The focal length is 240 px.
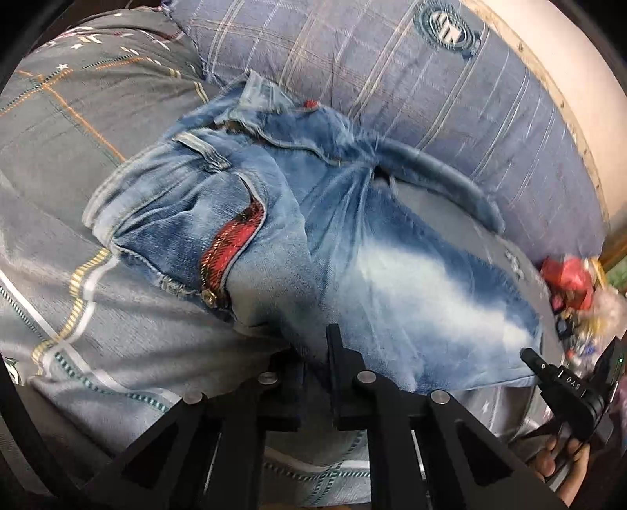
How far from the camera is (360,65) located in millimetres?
313

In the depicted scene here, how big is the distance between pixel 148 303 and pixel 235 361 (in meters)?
0.080

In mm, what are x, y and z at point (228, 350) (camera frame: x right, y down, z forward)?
(-63, 61, 164)

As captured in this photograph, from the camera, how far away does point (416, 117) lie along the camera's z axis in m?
0.373

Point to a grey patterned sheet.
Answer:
(78, 188)

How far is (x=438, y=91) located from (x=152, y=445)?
0.575 meters

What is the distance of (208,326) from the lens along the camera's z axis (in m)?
0.166

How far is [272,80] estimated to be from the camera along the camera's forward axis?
0.332 meters

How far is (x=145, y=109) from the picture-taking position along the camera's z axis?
0.219 meters

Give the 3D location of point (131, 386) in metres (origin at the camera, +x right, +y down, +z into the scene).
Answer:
(-0.128, 0.083, 0.118)

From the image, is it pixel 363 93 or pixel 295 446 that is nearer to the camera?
pixel 295 446

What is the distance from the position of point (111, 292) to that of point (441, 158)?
1.881ft

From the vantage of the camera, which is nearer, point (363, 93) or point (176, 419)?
point (176, 419)

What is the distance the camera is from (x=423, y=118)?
1.218 ft

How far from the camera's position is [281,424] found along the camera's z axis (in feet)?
0.202

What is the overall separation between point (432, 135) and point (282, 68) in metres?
0.320

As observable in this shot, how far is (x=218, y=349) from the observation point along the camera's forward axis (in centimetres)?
16.1

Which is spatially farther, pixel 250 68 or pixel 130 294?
pixel 250 68
